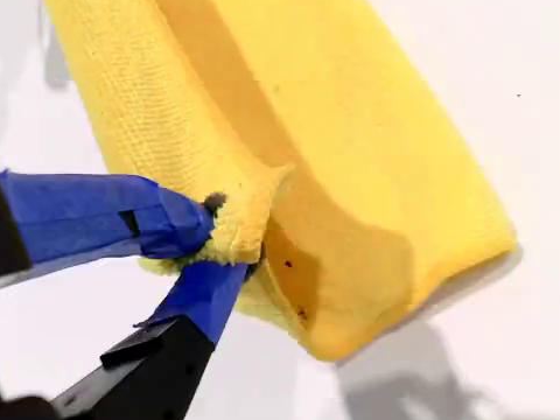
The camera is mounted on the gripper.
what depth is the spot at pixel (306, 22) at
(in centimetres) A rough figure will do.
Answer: Close to 21 centimetres.
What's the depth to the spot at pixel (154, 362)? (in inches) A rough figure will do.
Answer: 4 inches or so.
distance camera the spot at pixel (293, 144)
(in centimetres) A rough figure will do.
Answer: Estimated at 20 centimetres.
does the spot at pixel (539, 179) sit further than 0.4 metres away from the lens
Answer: No
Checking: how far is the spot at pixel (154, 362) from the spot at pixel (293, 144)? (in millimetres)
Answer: approx 125 millimetres
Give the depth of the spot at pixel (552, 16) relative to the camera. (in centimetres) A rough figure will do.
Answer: The depth is 16 centimetres.
